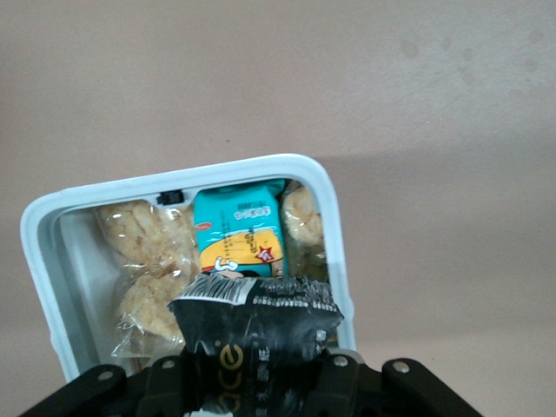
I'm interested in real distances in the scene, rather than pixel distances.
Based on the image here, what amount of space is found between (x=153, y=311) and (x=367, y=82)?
221 mm

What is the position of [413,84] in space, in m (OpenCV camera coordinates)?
(0.101, -0.095, 0.254)

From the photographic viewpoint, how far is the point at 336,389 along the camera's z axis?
3.77 inches

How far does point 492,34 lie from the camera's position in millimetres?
245

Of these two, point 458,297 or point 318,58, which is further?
point 458,297

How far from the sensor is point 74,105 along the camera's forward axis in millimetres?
272

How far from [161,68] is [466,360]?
355 mm

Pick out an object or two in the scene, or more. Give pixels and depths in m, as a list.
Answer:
- black shiny snack packet (261, 321): 0.114 m

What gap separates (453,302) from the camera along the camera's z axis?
28.3cm

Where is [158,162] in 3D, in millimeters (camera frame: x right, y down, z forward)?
(-100, -39, 276)

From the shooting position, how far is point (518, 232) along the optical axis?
0.269m

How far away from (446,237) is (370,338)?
108mm

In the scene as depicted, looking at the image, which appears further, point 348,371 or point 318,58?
point 318,58

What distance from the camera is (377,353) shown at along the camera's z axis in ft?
0.970

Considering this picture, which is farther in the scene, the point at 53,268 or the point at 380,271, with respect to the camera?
the point at 380,271

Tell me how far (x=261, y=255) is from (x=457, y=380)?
239 millimetres

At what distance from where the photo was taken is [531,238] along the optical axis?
0.270m

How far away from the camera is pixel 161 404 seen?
0.289 feet
